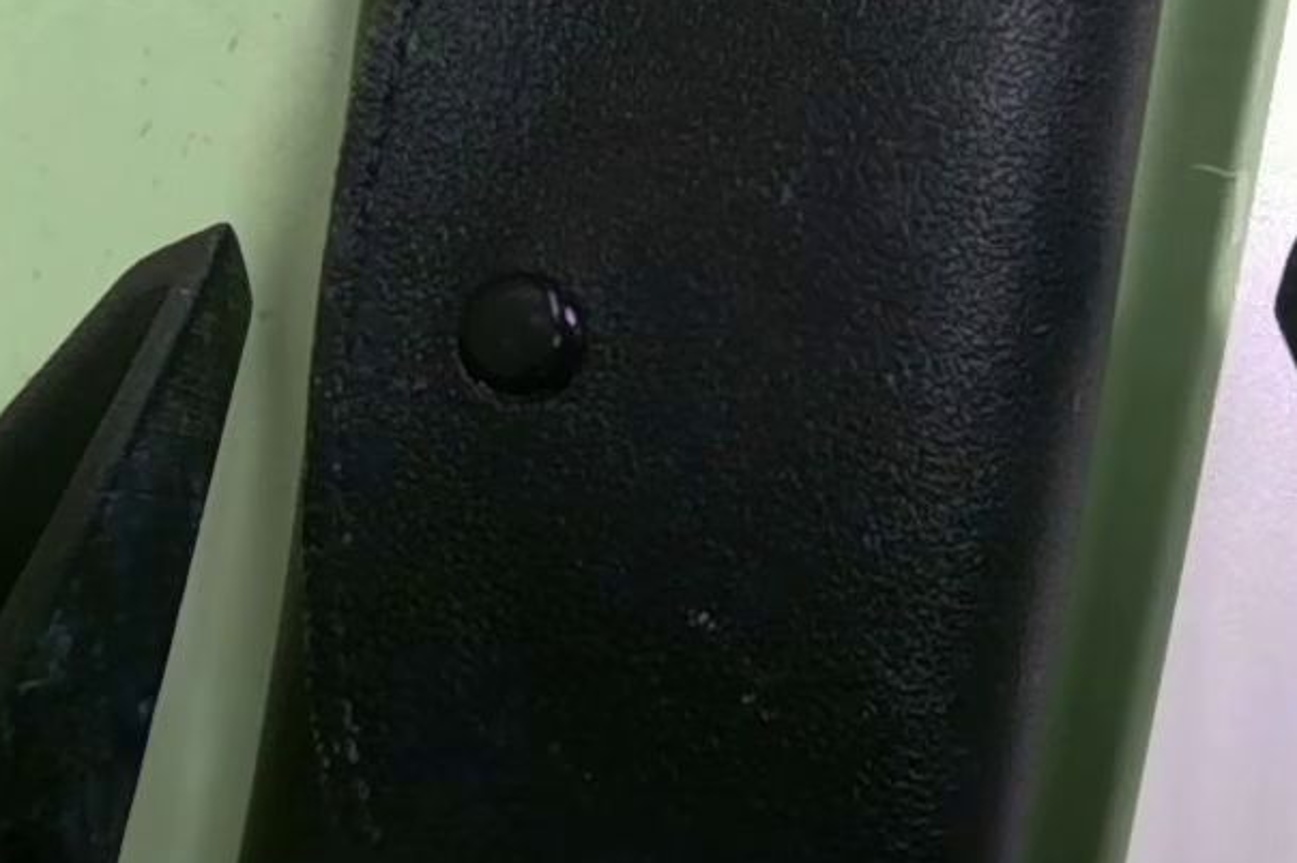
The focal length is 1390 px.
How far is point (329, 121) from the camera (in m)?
0.137
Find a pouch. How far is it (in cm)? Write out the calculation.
Position in the image: (711, 404)
Edge pixels: (328, 253), (1100, 359)
Size in the image = √((1100 − 328)² + (359 − 253)²) = 779 px
Real size ≈ 6.3 cm
Depth = focal length × real size / size in the image = 1390 × 6.3 / 779 = 11.2 cm
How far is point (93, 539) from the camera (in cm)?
8.6
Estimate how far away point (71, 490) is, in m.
0.088
